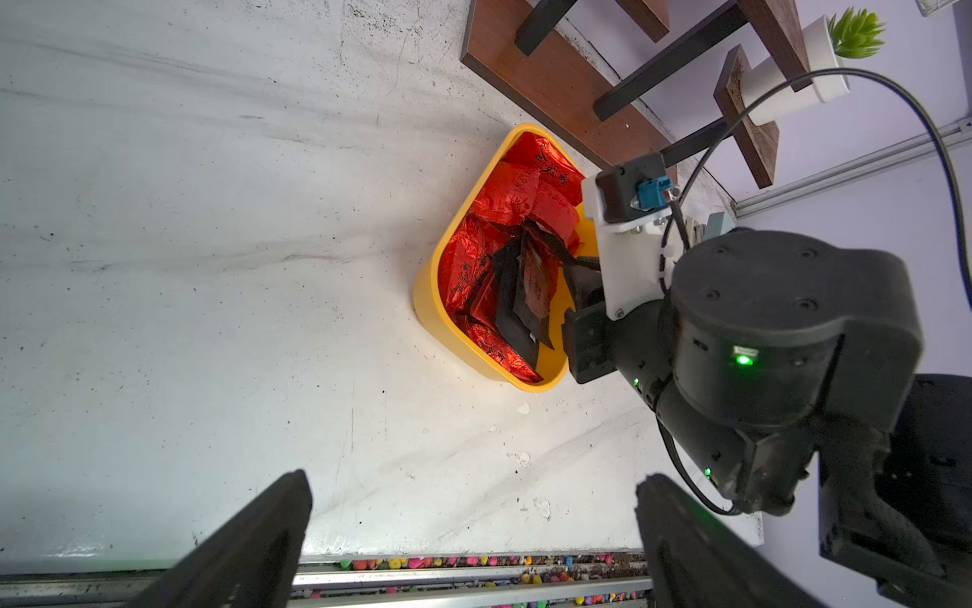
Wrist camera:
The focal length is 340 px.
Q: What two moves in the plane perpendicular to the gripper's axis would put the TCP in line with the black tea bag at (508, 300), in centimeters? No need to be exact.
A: right by 3 cm, then down by 5 cm
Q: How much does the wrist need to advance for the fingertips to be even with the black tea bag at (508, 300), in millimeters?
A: around 202 mm
